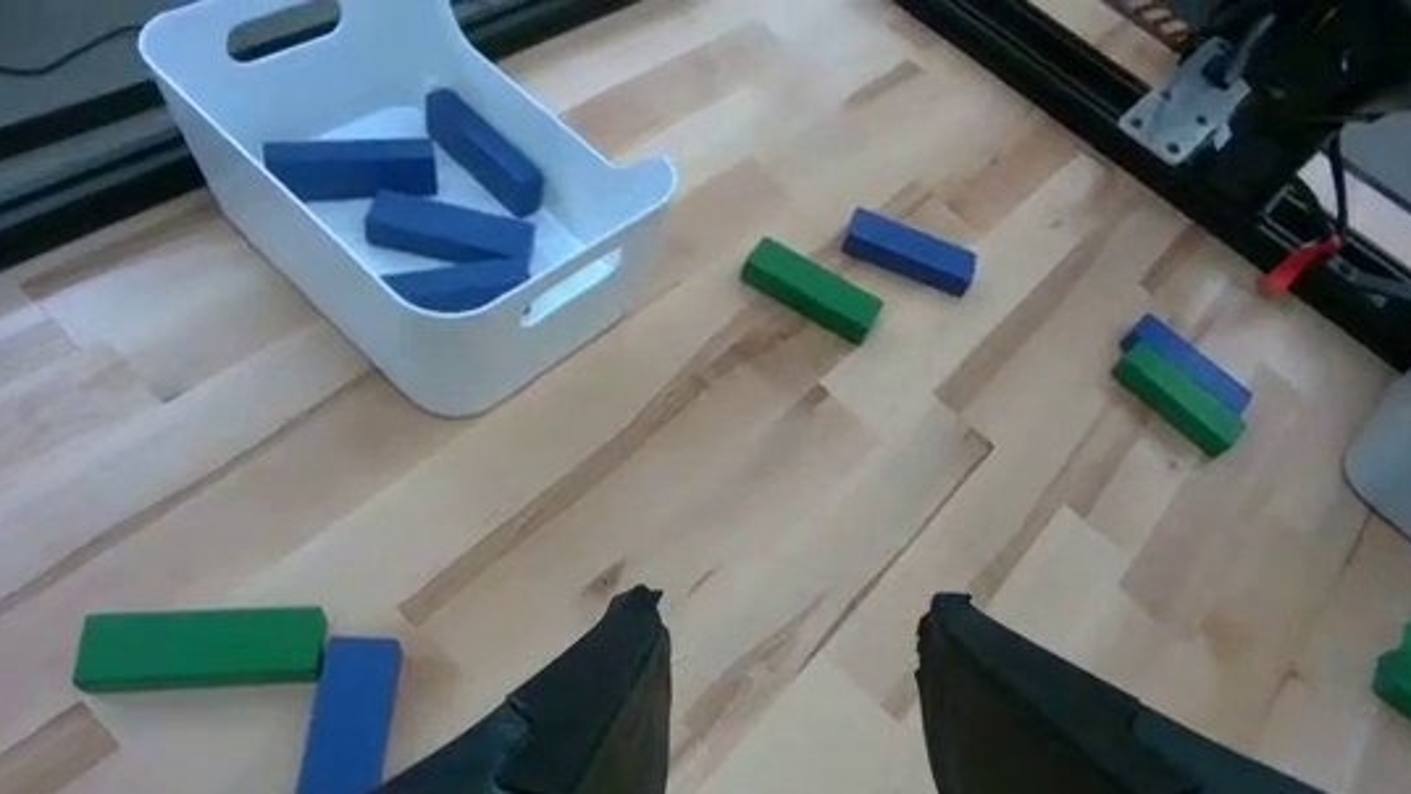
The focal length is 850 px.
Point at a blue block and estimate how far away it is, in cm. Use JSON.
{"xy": [345, 724], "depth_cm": 29.1}
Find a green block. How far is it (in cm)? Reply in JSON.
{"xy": [203, 648], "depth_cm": 29.3}
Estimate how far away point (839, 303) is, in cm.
44.2
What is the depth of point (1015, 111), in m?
0.59
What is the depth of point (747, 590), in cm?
36.6
